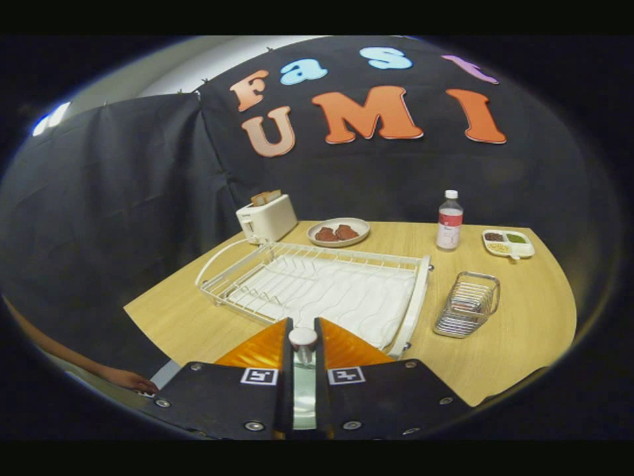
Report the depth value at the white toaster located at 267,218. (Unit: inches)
26.6 inches
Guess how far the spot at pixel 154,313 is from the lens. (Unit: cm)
45.1 centimetres
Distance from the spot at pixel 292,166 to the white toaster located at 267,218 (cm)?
38.2 centimetres
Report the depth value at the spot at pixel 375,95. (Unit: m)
0.567 metres
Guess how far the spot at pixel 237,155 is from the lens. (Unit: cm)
103.1 centimetres
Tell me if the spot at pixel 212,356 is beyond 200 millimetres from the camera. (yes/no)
Yes
